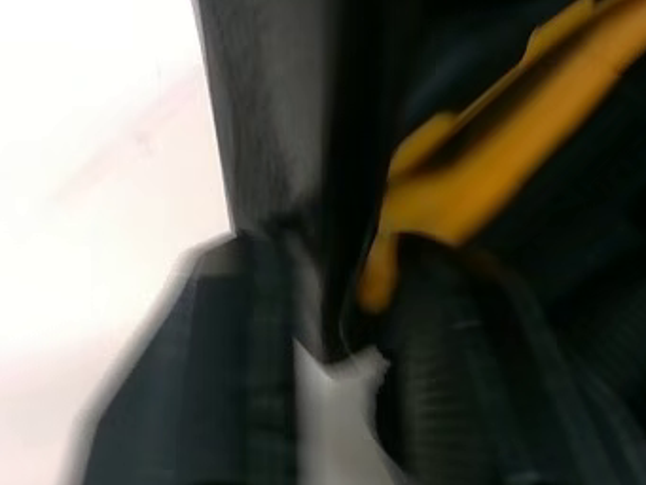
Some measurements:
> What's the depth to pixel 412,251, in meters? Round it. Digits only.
0.08
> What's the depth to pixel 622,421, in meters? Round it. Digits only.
0.07
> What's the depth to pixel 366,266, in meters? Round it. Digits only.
0.09
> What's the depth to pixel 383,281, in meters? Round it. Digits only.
0.09
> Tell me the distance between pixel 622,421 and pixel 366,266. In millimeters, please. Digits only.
32
